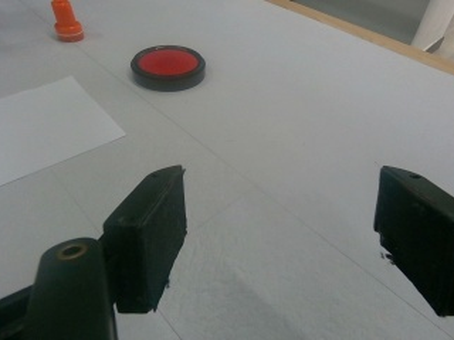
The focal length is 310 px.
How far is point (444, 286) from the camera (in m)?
0.07
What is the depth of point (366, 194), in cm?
20.9
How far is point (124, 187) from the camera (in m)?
0.20
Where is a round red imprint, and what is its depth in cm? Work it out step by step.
Location: (162, 61)
Edge pixels: (138, 62), (197, 62)
Apparent span = 197 - 138 = 59 px
Real span: about 5.5 cm
Depth = focal length * real span / apparent span = 310 * 5.5 / 59 = 28.9 cm
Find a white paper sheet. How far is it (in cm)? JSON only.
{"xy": [31, 129], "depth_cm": 22.6}
